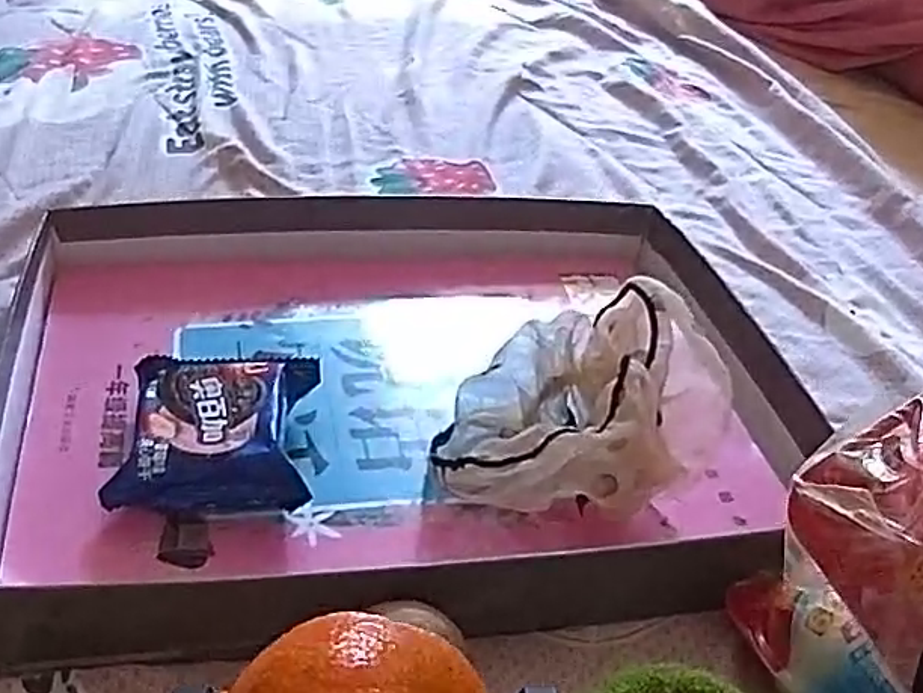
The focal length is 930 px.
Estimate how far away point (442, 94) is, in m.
0.587
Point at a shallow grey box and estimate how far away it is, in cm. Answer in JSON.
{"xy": [29, 556], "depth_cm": 28.5}
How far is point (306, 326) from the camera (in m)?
0.391
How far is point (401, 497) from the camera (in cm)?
31.9
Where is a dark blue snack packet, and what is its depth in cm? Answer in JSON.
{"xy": [210, 450], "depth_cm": 29.6}
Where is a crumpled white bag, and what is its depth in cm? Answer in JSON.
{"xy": [587, 405], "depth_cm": 31.3}
